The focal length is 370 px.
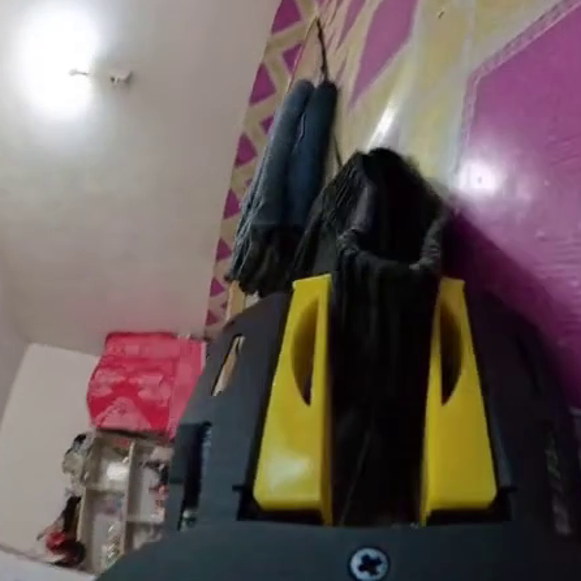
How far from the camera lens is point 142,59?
5.928 ft

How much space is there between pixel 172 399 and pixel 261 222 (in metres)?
3.22

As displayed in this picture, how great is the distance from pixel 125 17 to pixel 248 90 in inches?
32.69

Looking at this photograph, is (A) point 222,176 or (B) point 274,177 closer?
(B) point 274,177

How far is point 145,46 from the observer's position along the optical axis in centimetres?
175.2

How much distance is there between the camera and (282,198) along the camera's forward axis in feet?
1.68

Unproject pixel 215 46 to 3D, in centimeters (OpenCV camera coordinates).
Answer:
(-47.0, -129.5, 176.3)

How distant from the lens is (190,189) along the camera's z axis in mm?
2500

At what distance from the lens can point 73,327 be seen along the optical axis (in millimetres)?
3613

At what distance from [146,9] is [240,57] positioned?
59.9 cm

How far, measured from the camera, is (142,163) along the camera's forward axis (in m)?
2.33

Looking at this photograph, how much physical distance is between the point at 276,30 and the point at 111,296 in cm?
263.3

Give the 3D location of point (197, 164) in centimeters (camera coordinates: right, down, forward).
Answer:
(-63.4, -80.3, 235.0)

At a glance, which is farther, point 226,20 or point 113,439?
point 113,439

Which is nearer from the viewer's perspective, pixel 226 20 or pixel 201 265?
pixel 226 20

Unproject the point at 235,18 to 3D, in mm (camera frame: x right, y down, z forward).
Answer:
(-366, -1395, 1649)

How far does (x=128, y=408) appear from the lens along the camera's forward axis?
10.673ft

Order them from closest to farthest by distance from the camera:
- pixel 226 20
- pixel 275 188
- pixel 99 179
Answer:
pixel 275 188, pixel 226 20, pixel 99 179

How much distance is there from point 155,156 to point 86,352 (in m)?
2.68

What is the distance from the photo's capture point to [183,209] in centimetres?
262.1

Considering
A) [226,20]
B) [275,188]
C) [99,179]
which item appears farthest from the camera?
[99,179]

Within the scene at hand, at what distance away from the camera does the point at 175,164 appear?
7.693 ft

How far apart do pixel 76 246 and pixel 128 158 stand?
101.0 cm
